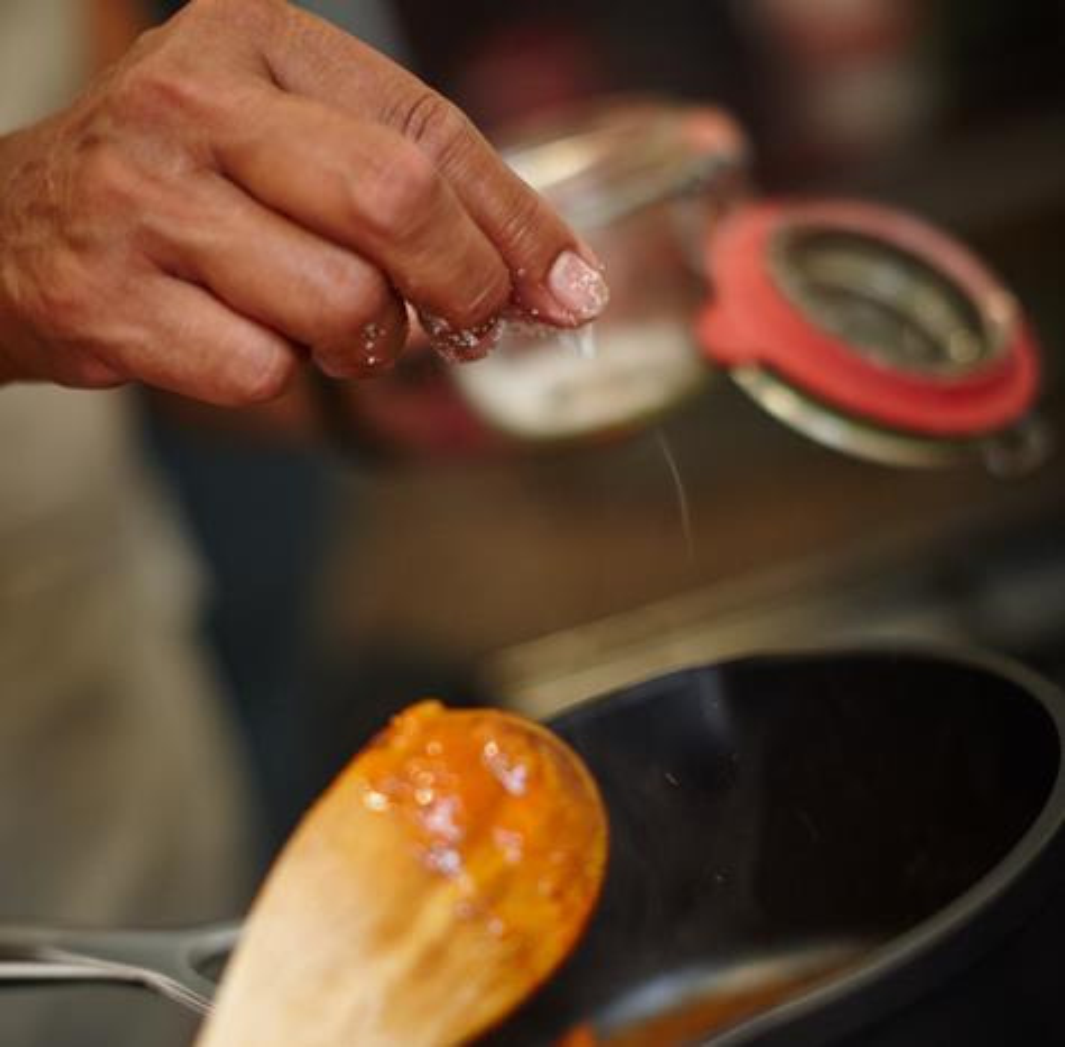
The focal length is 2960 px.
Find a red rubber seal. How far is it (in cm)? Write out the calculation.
Pixel: (837, 364)
Edge pixels: (707, 261), (1034, 395)
Span in pixels = sqrt((1034 - 707)^2 + (395 - 261)^2) = 353 px
True span: about 9.2 cm
Depth = focal length * true span / span in pixels = 2960 * 9.2 / 353 = 77.1 cm
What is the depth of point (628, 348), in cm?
81.8
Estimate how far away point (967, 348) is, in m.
0.818
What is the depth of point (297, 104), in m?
0.584
